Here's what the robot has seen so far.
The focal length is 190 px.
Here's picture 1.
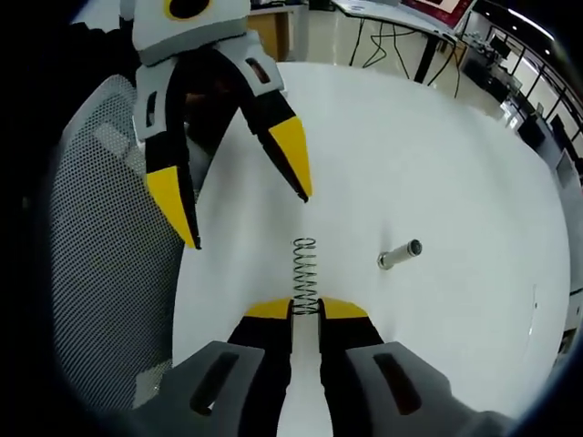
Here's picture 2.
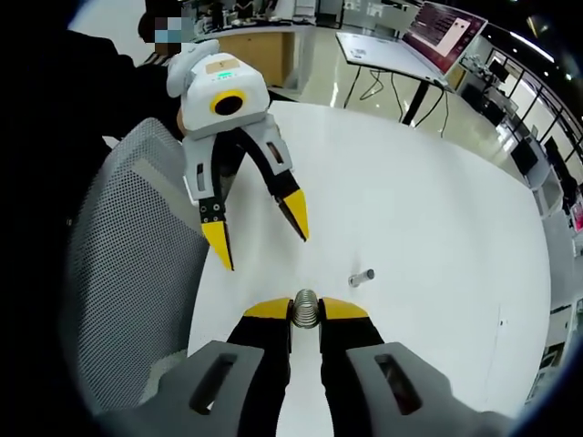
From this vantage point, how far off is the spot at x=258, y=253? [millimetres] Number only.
253
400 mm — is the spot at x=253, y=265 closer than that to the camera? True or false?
True.
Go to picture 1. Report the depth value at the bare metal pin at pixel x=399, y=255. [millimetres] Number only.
130
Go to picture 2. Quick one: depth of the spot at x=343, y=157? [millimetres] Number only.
338
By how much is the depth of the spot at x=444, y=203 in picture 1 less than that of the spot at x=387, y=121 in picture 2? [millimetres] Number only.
219
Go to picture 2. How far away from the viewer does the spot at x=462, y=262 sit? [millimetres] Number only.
250
